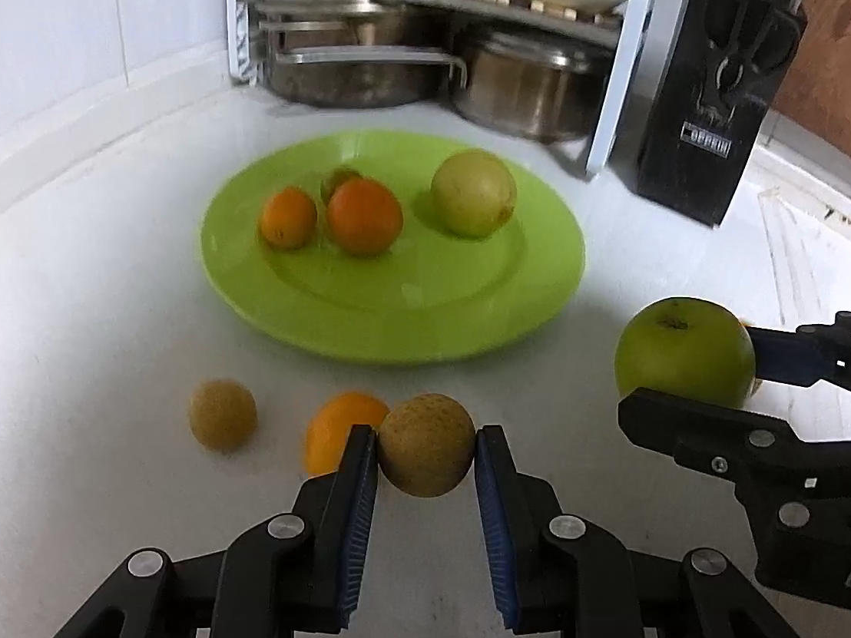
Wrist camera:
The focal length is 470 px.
Q: Image-space vertical direction needed to move the green plate seen at <493, 312> onto the yellow-green round fruit seen at <474, 193>: up or down? Format: JSON
A: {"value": "up"}
Q: Camera-relative depth: does the yellow-green round fruit seen at <474, 193> move closer or farther to get to the small brown round fruit seen at <426, 444>? Format: JSON
A: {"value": "closer"}
Q: With the small brown round fruit seen at <426, 444> as the fixed target, is the black knife block seen at <715, 104> moved down or up in the image? Format: JSON
A: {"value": "down"}
Q: From the pot rack seen at <431, 27>, which vertical direction in the image leads to the small brown round fruit seen at <426, 444>? Say up or down. Format: JSON
A: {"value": "down"}
Q: Is the width of the yellow-green round fruit seen at <474, 193> small enough for fingers that open to 40 mm? Format: JSON
A: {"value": false}
Q: right or left: where does the green plate seen at <493, 312> have to go to get to the black knife block seen at <715, 104>? Format: JSON
A: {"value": "right"}
